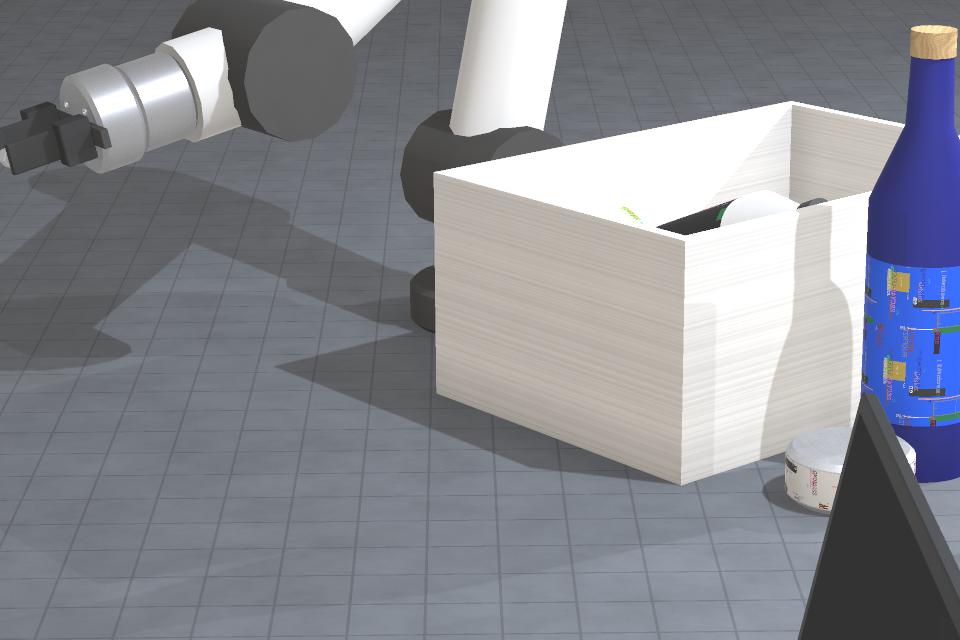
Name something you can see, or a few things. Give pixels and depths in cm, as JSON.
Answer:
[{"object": "bottle", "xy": [919, 267], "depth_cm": 162.0}]

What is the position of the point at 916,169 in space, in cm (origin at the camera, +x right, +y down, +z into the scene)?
(28.5, -9.8, 161.5)

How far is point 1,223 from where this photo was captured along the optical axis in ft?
7.703

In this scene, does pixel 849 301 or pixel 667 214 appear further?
pixel 667 214

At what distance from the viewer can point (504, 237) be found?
1754 mm

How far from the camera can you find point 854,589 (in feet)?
3.843

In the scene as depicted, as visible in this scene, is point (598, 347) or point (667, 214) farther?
point (667, 214)

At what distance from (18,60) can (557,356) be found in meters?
1.586

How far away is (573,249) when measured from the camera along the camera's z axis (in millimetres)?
1699

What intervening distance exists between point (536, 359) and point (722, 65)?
1.393 metres

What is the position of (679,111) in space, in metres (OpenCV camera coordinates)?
(0.227, -0.237, 2.815)

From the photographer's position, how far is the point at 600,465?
1699mm

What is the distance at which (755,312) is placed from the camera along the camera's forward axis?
5.484ft

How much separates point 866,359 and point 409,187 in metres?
0.487

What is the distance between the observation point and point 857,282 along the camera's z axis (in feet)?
5.690

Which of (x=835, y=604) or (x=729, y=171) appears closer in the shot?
(x=835, y=604)

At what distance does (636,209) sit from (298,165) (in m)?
0.713

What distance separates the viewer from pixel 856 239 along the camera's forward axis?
172.4cm
